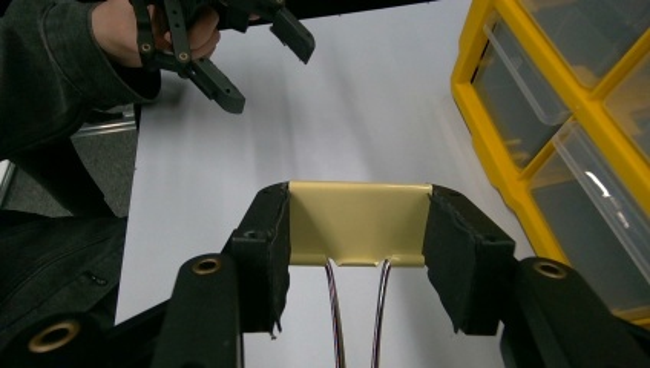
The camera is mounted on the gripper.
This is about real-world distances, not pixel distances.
the point at (590, 247) → the point at (249, 101) length ... 0.34 m
the point at (590, 247) distance from viewpoint ... 0.22 m
sensor-to-point at (16, 138) distance ... 0.31 m
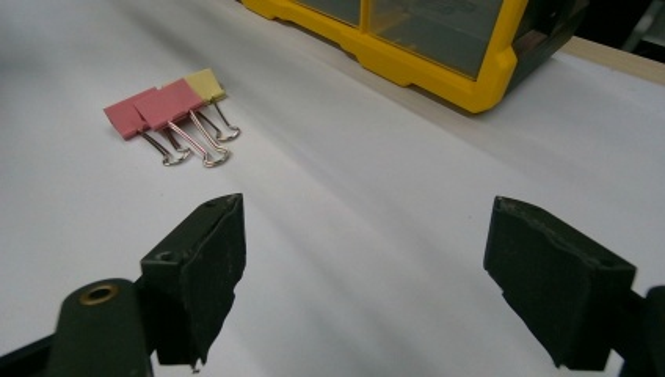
the point at (381, 244) → the point at (361, 33) length ... 0.21 m
the point at (592, 305) distance from viewpoint ... 0.06 m
sensor-to-point at (85, 217) distance ... 0.22 m
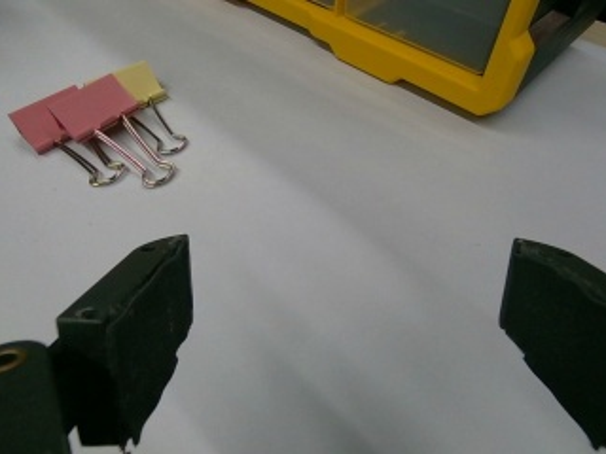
the point at (82, 328) → the point at (148, 188) length ... 0.18 m
the point at (135, 108) distance from viewpoint ... 0.25 m
sensor-to-point at (267, 176) distance ... 0.23 m
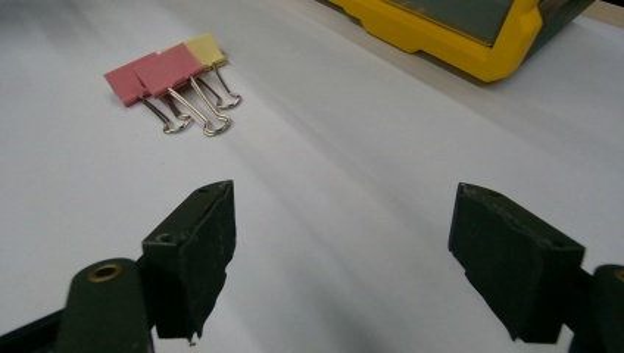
the point at (511, 264) → the point at (342, 289) length ... 0.09 m
the point at (242, 224) distance from viewpoint ... 0.18 m
sensor-to-point at (440, 221) distance ... 0.17 m
